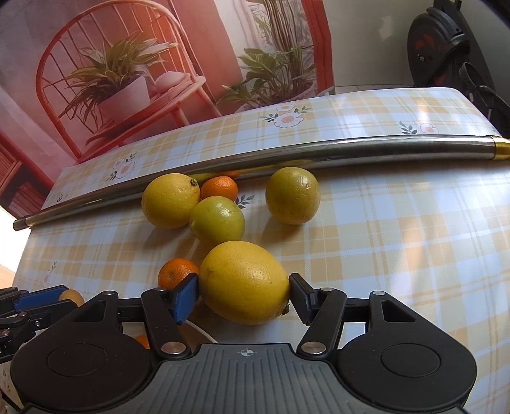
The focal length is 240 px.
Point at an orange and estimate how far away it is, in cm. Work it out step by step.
Location: (222, 186)
Opposite edges: (201, 187), (237, 188)
Size in the image = sqrt((237 - 201)^2 + (188 - 187)^2) = 36 px
Physical size ≈ 3.4 cm
Distance = focal length * physical size / size in the image = 240 * 3.4 / 36 = 22.7 cm
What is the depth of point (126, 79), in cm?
46.0
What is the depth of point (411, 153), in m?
0.182
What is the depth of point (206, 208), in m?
0.189
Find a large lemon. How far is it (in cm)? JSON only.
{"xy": [243, 283], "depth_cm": 11.9}
